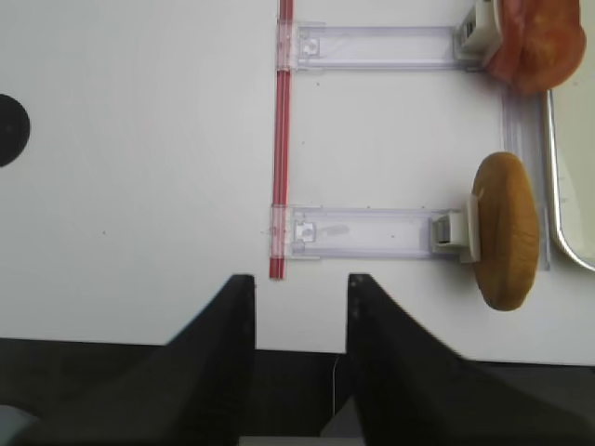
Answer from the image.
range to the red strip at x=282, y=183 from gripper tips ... 21.8 cm.
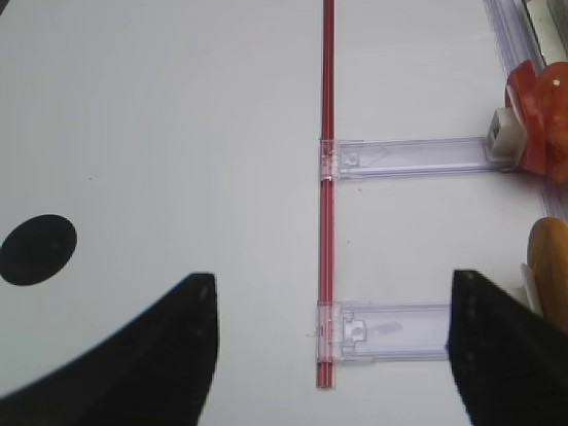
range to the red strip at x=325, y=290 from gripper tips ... 23.3 cm.
